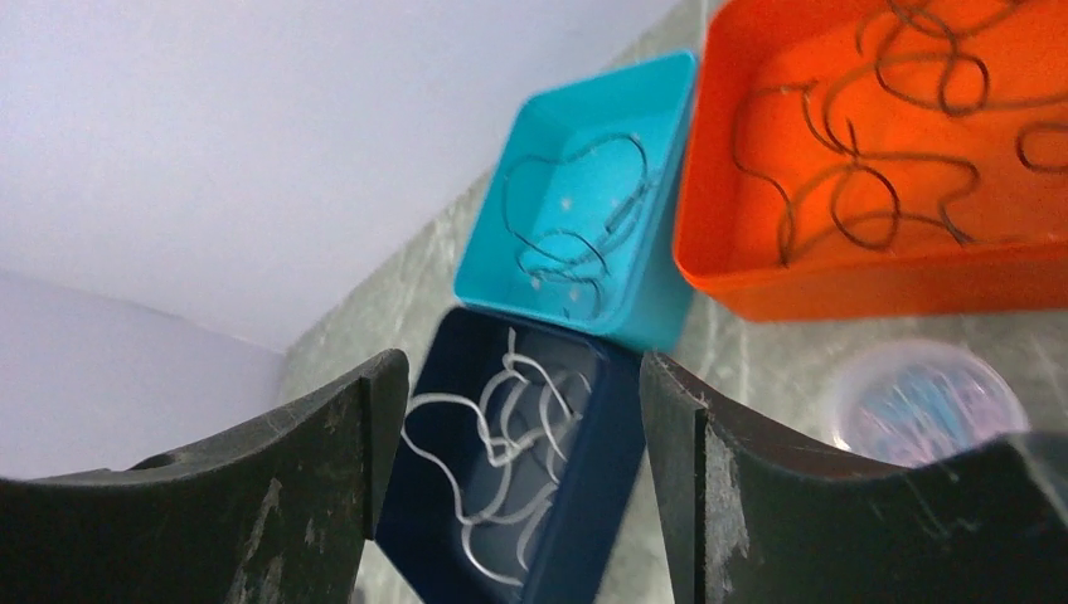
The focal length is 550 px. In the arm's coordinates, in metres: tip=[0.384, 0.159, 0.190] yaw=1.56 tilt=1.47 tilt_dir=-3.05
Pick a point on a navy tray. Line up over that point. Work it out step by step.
Navy tray: at (417, 535)
Spot straight below the gripper: (803, 479)
Error right in the image ~ -0.295 m
Error up in the image ~ 0.005 m (measured in the arm's xy plane; from this camera angle, the point appears below the landing spot)
Image right, in the arm's axes = (cos(yaw), sin(yaw)) = (cos(1.56), sin(1.56)) = (0.011, 1.000)
Image up, in the arm's axes = (-sin(yaw), cos(yaw)) = (-1.000, 0.011)
Move = error right * image right + error up * image up = -0.295 * (0.011, 1.000) + 0.005 * (-1.000, 0.011) = (-0.008, -0.295) m
New position = tip + move = (0.384, 0.159) + (-0.008, -0.295) = (0.376, -0.136) m
Distance to move = sqrt((-0.008)**2 + (-0.295)**2) = 0.295 m
Already lined up (within 0.02 m)? 0.295 >= 0.02, so no
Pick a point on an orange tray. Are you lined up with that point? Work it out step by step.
Orange tray: at (766, 254)
Spot straight below the gripper: (803, 479)
Error right in the image ~ 0.012 m (measured in the arm's xy plane; from this camera angle, the point appears left of the landing spot)
Error up in the image ~ 0.121 m
Image right, in the arm's axes = (cos(yaw), sin(yaw)) = (cos(1.56), sin(1.56)) = (0.011, 1.000)
Image up, in the arm's axes = (-sin(yaw), cos(yaw)) = (-1.000, 0.011)
Move = error right * image right + error up * image up = 0.012 * (0.011, 1.000) + 0.121 * (-1.000, 0.011) = (-0.121, 0.013) m
New position = tip + move = (0.384, 0.159) + (-0.121, 0.013) = (0.263, 0.172) m
Distance to move = sqrt((-0.121)**2 + 0.013**2) = 0.122 m
Lined up (within 0.02 m)? 0.122 >= 0.02, so no
